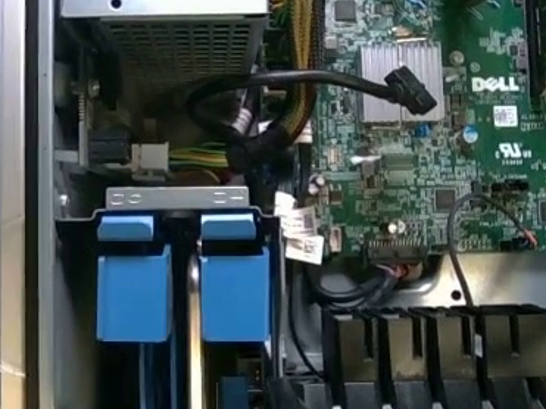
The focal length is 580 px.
Between the slotted black duct at 434,347 and the motherboard at 477,155, the one that comes first in depth is the slotted black duct.
Between the spot at pixel 15,89 and the spot at pixel 247,71, the one that lies farther from the camera is the spot at pixel 15,89.
The estimated distance from the spot at pixel 247,71 to the slotted black duct at 434,347 is 138 mm.
Compared with the spot at pixel 395,365, the spot at pixel 448,281 is farther from the lens by 96 mm.
